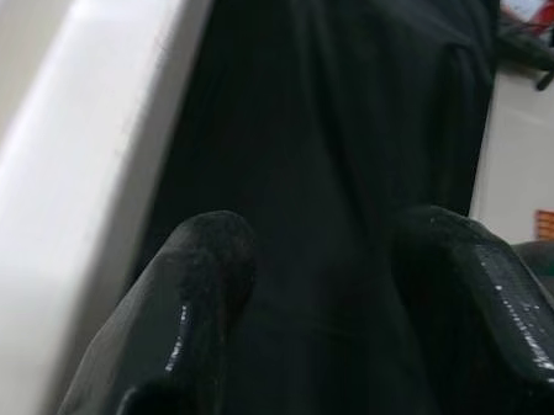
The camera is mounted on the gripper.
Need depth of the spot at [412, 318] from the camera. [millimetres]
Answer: The depth is 94 millimetres.
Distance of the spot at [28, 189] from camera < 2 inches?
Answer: no
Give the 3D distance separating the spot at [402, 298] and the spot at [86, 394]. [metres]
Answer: Around 0.065 metres.
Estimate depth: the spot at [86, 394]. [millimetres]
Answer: Estimated at 59 millimetres.
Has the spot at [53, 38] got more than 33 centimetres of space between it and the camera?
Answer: no
